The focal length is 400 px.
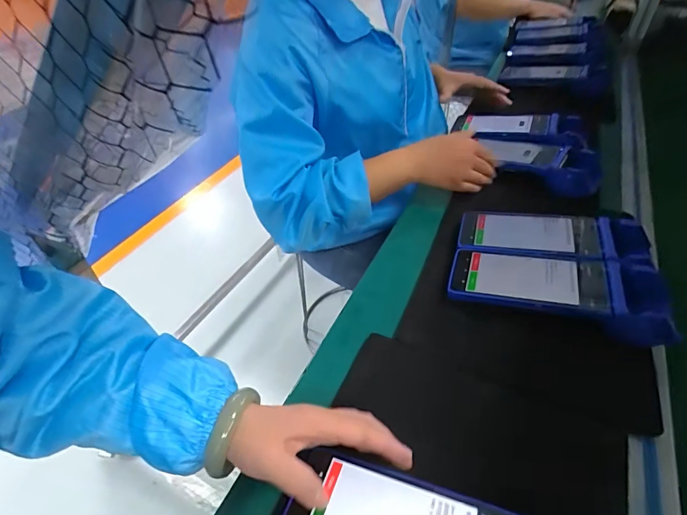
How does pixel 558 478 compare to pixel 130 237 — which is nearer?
pixel 558 478

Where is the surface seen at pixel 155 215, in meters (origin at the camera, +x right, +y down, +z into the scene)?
(-0.908, -0.205, 1.938)

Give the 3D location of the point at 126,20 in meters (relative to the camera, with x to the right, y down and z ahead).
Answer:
(-0.066, -0.072, 0.122)

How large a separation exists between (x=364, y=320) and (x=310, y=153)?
261 millimetres

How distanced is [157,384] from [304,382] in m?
0.153

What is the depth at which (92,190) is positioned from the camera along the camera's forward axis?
0.219m

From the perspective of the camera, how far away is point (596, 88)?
73.9 centimetres

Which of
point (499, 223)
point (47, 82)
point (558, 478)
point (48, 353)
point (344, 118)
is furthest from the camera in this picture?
point (344, 118)

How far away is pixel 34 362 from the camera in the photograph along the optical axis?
27.4 centimetres

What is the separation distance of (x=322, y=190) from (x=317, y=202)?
0.70 inches

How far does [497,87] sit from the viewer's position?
75.6 centimetres

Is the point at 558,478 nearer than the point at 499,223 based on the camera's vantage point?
Yes

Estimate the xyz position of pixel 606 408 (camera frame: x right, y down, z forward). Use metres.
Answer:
(0.236, 0.135, 0.359)

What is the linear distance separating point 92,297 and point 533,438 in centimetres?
40.4

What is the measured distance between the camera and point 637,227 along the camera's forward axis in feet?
1.528

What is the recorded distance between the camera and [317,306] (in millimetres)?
1445

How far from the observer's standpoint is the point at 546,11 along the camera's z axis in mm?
912

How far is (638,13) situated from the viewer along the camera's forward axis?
834mm

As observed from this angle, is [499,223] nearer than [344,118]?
Yes

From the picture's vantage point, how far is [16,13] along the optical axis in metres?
0.144

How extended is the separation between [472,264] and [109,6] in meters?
0.432

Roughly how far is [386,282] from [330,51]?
0.340 m

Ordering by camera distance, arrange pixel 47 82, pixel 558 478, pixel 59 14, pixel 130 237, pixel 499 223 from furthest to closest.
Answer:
1. pixel 130 237
2. pixel 499 223
3. pixel 558 478
4. pixel 47 82
5. pixel 59 14
